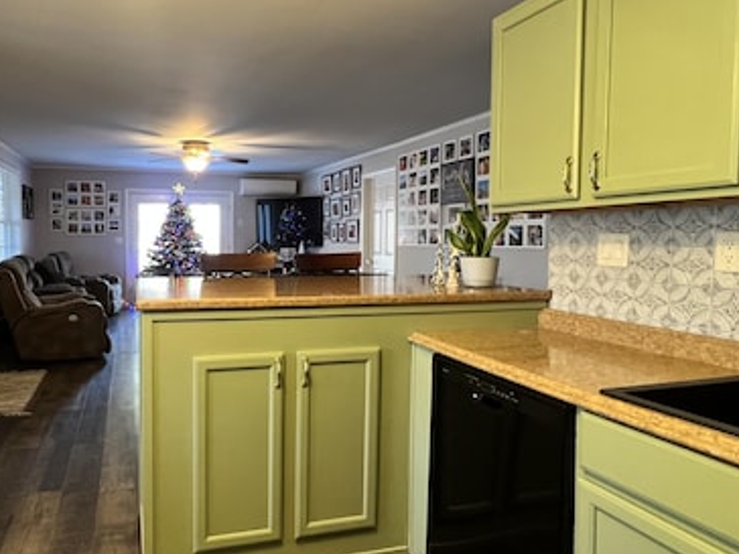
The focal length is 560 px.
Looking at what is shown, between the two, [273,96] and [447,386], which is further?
[273,96]

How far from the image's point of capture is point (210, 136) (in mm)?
5752

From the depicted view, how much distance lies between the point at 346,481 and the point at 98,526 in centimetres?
108

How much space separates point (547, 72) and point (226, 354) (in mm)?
1394

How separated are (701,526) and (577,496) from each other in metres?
0.33

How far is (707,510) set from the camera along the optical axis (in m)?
1.16

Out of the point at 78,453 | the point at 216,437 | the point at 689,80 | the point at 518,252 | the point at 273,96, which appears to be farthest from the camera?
the point at 518,252

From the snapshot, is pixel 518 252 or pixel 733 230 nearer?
pixel 733 230

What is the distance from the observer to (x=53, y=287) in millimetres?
6071

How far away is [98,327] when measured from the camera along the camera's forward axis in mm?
4926

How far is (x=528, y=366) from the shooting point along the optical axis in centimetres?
166

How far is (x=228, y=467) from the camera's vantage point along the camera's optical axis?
6.30 ft

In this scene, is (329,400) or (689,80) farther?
(329,400)

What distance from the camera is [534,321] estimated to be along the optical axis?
2397 millimetres

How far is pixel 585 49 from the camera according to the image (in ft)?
5.86

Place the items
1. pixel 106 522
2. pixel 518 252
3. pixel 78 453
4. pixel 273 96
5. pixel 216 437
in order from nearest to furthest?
pixel 216 437
pixel 106 522
pixel 78 453
pixel 273 96
pixel 518 252

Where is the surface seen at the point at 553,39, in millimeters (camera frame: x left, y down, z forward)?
(-549, -747, 1899)

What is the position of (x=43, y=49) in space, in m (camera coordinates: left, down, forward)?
(1.88, -1.32, 2.93)

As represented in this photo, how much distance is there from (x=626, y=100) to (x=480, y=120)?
12.5 feet

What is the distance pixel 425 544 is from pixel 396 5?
7.68 ft

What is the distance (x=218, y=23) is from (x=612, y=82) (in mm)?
1942

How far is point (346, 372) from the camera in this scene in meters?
2.07

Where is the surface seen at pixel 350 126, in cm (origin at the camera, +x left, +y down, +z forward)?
(24, -150, 565)
